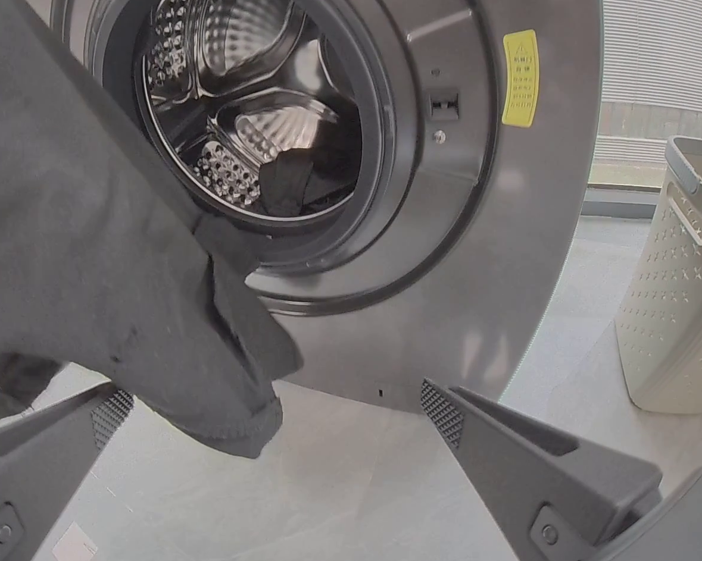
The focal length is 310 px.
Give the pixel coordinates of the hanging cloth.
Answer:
(53, 224)

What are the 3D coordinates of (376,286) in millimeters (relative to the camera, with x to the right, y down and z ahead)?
(25, 6, 310)

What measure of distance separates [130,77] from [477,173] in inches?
14.46

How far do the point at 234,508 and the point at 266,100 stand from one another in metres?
0.686

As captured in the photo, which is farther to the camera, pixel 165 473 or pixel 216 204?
pixel 165 473

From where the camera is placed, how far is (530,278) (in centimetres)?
25.1

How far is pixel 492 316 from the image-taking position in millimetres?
294

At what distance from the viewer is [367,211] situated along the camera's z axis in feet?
0.823

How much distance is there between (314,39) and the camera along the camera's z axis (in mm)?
377

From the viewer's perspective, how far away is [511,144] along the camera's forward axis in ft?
0.591

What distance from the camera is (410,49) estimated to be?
0.520 ft

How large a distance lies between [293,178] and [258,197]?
7.8 centimetres

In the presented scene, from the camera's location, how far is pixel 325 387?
514 mm

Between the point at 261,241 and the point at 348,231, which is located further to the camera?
the point at 261,241

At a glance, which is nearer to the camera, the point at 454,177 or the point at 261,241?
the point at 454,177

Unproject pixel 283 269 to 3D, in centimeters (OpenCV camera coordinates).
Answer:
(-7.3, -1.1, 33.4)

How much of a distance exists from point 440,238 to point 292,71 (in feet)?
1.241

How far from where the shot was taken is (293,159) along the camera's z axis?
1.322 ft
